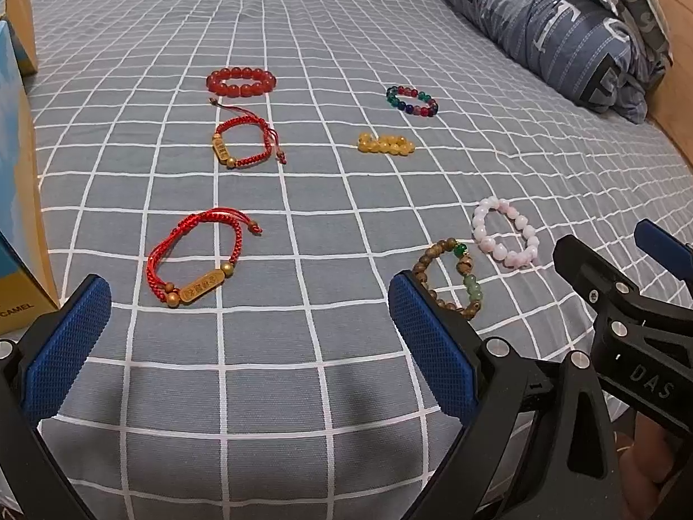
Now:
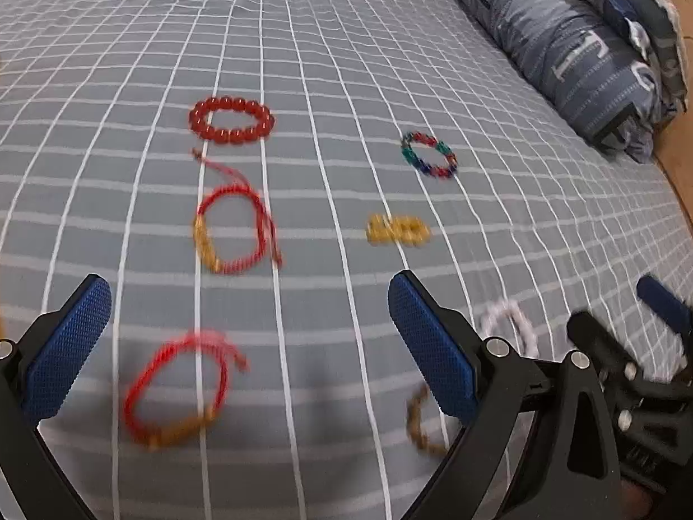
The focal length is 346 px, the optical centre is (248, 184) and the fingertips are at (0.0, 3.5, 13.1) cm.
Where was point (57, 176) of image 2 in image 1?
[98, 120]
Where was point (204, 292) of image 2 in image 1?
[221, 180]
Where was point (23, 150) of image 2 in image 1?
[67, 108]
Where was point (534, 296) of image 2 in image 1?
[526, 200]
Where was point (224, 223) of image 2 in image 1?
[237, 140]
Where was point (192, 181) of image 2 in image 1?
[211, 118]
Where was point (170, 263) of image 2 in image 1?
[193, 164]
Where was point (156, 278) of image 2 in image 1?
[181, 175]
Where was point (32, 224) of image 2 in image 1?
[77, 148]
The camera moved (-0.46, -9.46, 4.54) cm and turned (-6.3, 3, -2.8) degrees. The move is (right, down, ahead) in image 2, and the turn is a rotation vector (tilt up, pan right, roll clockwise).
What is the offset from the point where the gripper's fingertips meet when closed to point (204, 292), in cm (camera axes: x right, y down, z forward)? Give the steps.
Same point in image 1: (221, 180)
Lens distortion: small
Without the rotation = (221, 180) rotated by (6.3, -3, 2.8) degrees = (204, 140)
Disparity in y = 140 − 292 = -152 px
Pixels from centre = 140 − 184 = -44 px
Depth = (focal length × move down − pixels from centre × move ahead) / disparity = (346 × (-9.46) − (-44) × 4.54) / (-152) = (-3273.16 − (-199.76)) / (-152) = -3073.4 / (-152) = 20.2 cm
Right of the camera ≈ -2.7 cm
Down from the camera ≈ 6.6 cm
Offset = (right, down, depth) − fingertips = (-2.7, 6.6, 20.2) − (0.0, 3.5, 13.1) = (-2.7, 3.1, 7.1) cm
Between the fingers? no
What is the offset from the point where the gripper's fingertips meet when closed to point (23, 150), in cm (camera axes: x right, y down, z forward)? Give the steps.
Same point in image 1: (67, 108)
Lens distortion: too large to triangulate
Depth ≈ 25.9 cm
Right of the camera ≈ -20.1 cm
Down from the camera ≈ -3.0 cm
Offset = (right, down, depth) − fingertips = (-20.1, -3.0, 25.9) − (0.0, 3.5, 13.1) = (-20.1, -6.5, 12.8) cm
Between the fingers? no
